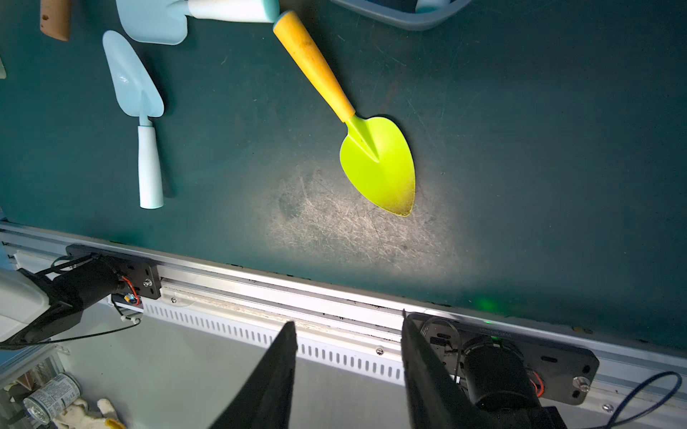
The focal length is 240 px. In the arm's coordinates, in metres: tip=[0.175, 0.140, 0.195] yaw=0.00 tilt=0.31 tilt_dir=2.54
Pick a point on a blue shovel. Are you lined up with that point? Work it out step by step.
Blue shovel: pixel (139, 99)
Spot straight below the gripper: (391, 205)
Error right in the image ~ -0.320 m
Error up in the image ~ 0.104 m
Image right, in the arm's axes = (cos(yaw), sin(yaw)) = (cos(0.00), sin(0.00)) = (1.000, 0.000)
Image up, in the arm's axes = (-sin(yaw), cos(yaw)) = (0.000, 1.000)
Move = error right * image right + error up * image up = -0.320 * (1.000, 0.000) + 0.104 * (0.000, 1.000) = (-0.320, 0.104) m
Target = tip + move = (0.175, 0.140) + (-0.320, 0.104) = (-0.145, 0.244) m
Length of the move = sqrt((-0.320)**2 + 0.104**2) = 0.336 m
Lined up (within 0.02 m)? 0.336 >= 0.02, so no
